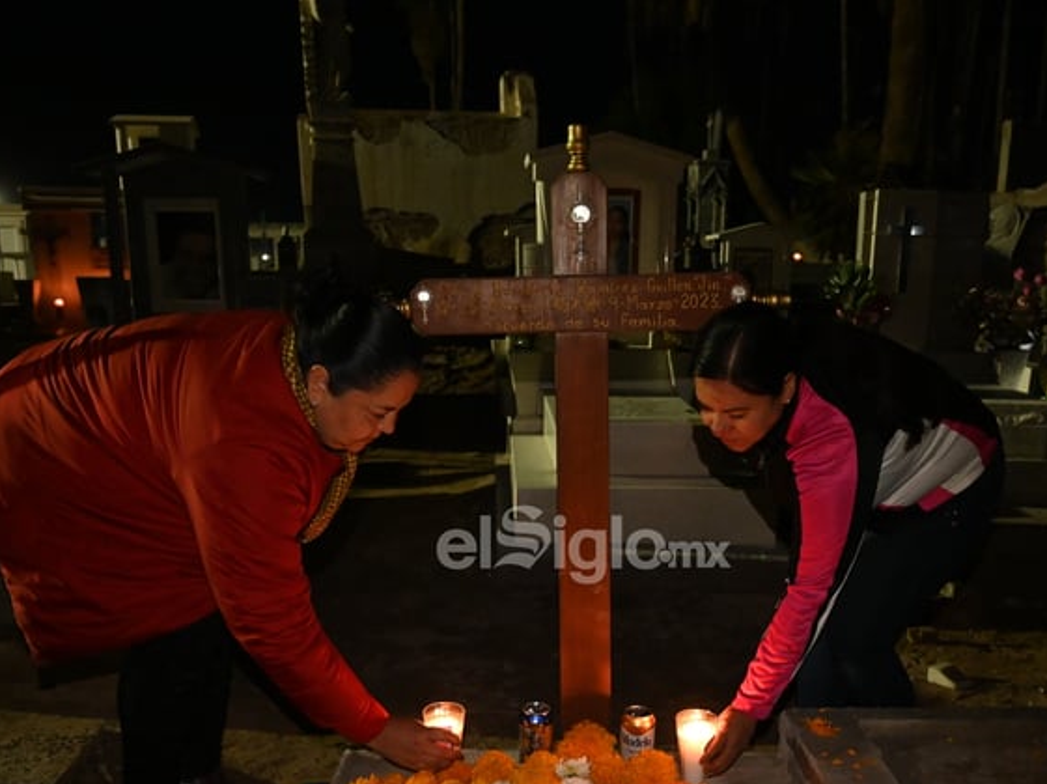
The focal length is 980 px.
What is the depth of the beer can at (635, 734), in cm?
313.7
